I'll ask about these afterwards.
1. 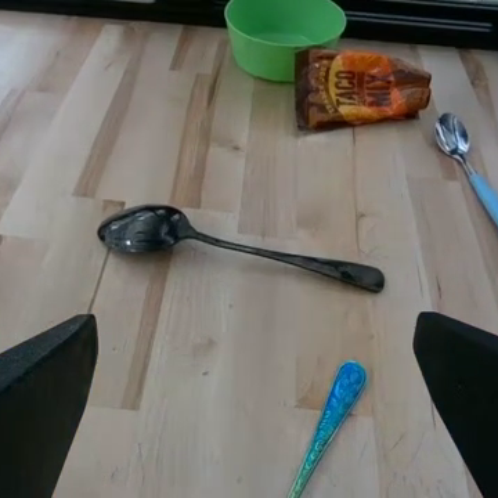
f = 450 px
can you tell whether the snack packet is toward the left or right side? Right
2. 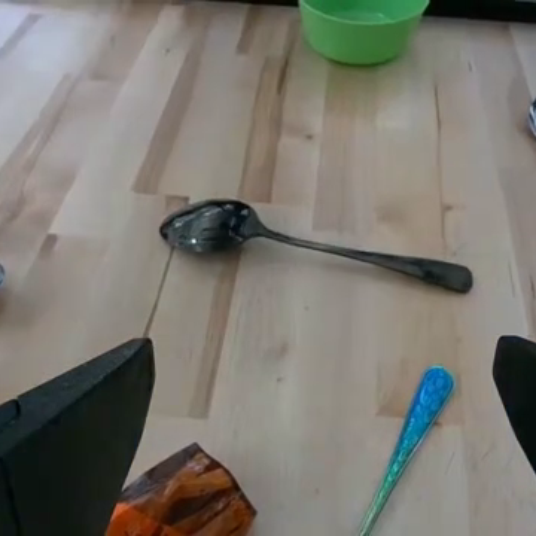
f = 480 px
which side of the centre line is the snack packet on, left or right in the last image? Left
